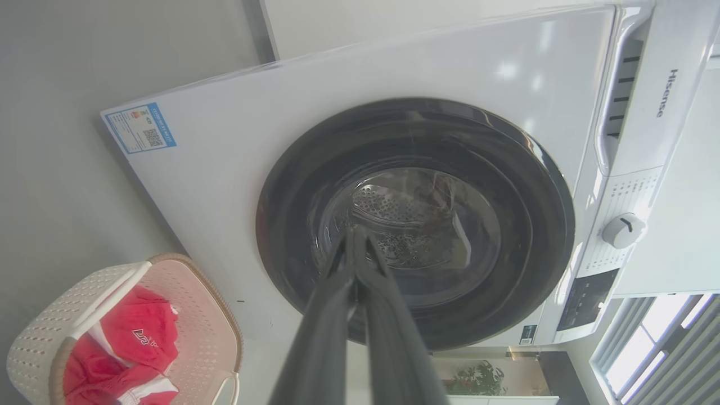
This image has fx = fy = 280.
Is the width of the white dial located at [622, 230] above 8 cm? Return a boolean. false
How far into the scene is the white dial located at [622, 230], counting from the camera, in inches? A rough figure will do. About 16 in.
